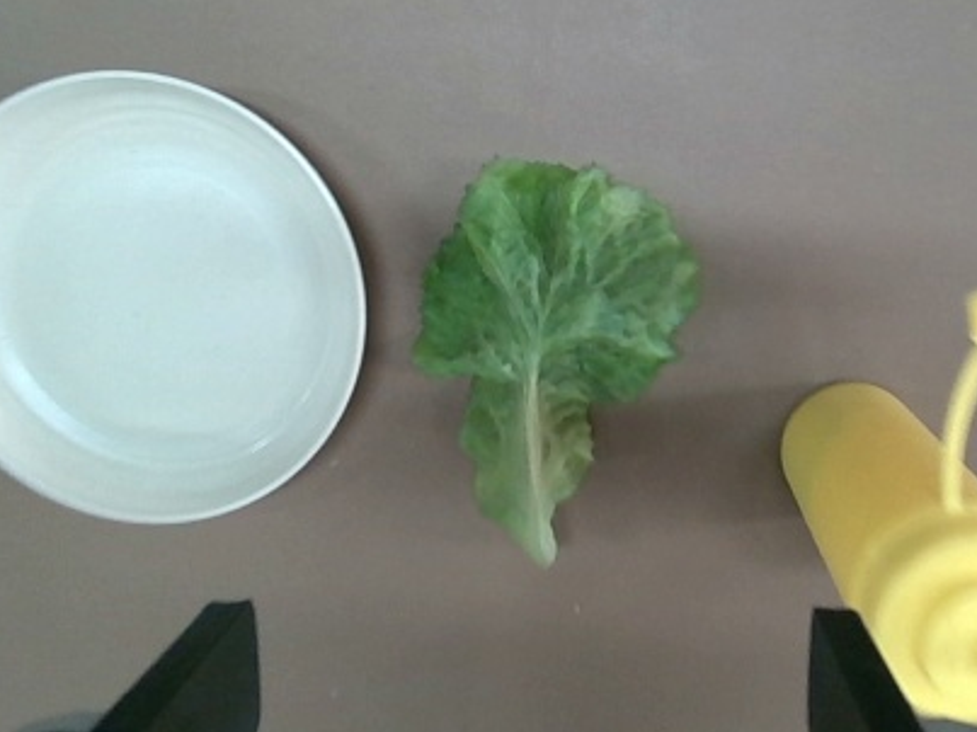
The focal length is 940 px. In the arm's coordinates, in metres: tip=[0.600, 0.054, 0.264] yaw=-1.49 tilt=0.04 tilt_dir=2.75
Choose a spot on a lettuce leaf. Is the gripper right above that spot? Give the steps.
Lettuce leaf: pixel (558, 292)
Going straight down, the gripper lands at: (583, 344)
Offset right in the image ≈ -0.010 m
Offset up in the image ≈ 0.022 m
Image right, in the arm's axes = (cos(yaw), sin(yaw)) = (cos(-1.49), sin(-1.49)) = (0.081, -0.997)
Image up, in the arm's axes = (-sin(yaw), cos(yaw)) = (0.997, 0.081)
Move = offset right · image right + offset up · image up = -0.010 · (0.081, -0.997) + 0.022 · (0.997, 0.081) = (0.021, 0.012) m
Goal = tip + move = (0.600, 0.054) + (0.021, 0.012) = (0.621, 0.066) m
Length of the move = √(0.021² + 0.012²) = 0.024 m
Lined up (within 0.02 m)? 0.024 ≥ 0.02, so no
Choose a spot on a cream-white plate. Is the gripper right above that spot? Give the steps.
Cream-white plate: pixel (132, 272)
Going straight down, the gripper lands at: (583, 344)
Offset right in the image ≈ -0.203 m
Offset up in the image ≈ 0.030 m
Image right, in the arm's axes = (cos(yaw), sin(yaw)) = (cos(-1.49), sin(-1.49)) = (0.081, -0.997)
Image up, in the arm's axes = (-sin(yaw), cos(yaw)) = (0.997, 0.081)
Move = offset right · image right + offset up · image up = -0.203 · (0.081, -0.997) + 0.030 · (0.997, 0.081) = (0.013, 0.205) m
Goal = tip + move = (0.600, 0.054) + (0.013, 0.205) = (0.613, 0.259) m
Length of the move = √(0.013² + 0.205²) = 0.205 m
Lined up (within 0.02 m)? 0.205 ≥ 0.02, so no
